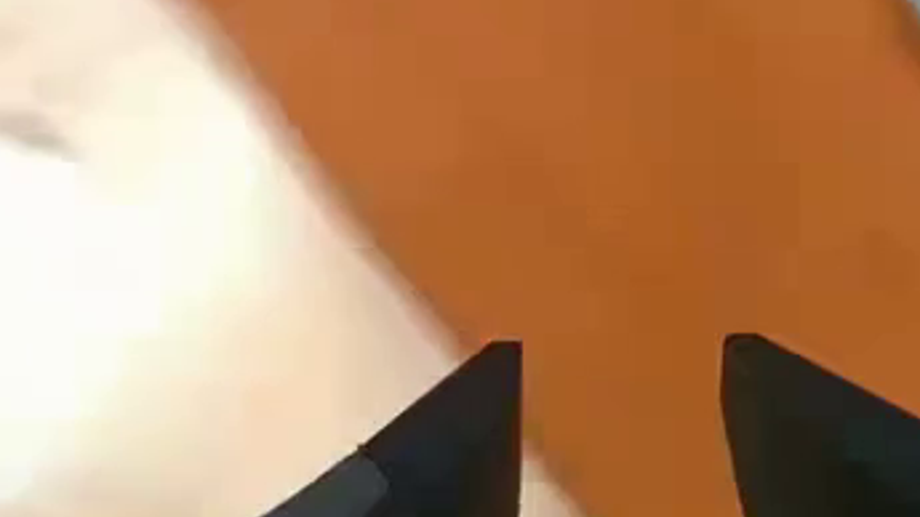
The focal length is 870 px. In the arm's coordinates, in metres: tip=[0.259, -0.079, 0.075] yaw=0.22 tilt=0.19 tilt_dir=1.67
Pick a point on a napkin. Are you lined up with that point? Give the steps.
Napkin: at (625, 137)
Where the gripper would land: (591, 255)
Offset right in the picture ~ 0.007 m
Offset up in the picture ~ 0.026 m
Picture right, in the arm's axes = (cos(yaw), sin(yaw)) = (cos(0.22), sin(0.22)) = (0.976, 0.218)
Picture up, in the arm's axes = (-sin(yaw), cos(yaw)) = (-0.218, 0.976)
Move = offset right * picture right + offset up * picture up = 0.007 * (0.976, 0.218) + 0.026 * (-0.218, 0.976) = (0.001, 0.027) m
New position = tip + move = (0.259, -0.079) + (0.001, 0.027) = (0.260, -0.052) m
Length of the move = sqrt(0.001**2 + 0.027**2) = 0.027 m
Lined up (within 0.02 m)? 0.027 >= 0.02, so no
